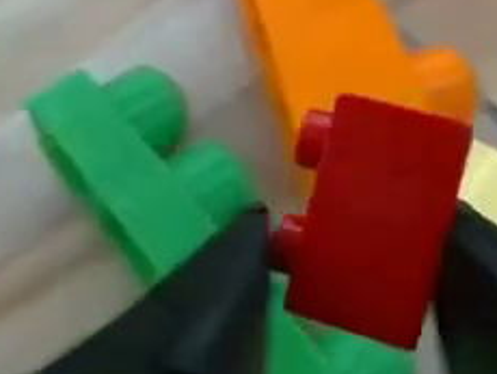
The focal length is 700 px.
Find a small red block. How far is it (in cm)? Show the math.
Location: (374, 217)
Edge pixels: (338, 326), (393, 104)
Span in pixels = sqrt((393 - 338)**2 + (326 - 104)**2) = 229 px
Real span ~ 3.0 cm
Distance = focal length * real span / span in pixels = 700 * 3.0 / 229 = 9.2 cm
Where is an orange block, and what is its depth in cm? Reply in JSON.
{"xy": [318, 16], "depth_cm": 21.0}
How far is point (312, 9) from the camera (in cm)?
21.2
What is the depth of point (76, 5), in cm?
25.0
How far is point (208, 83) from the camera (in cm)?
23.7
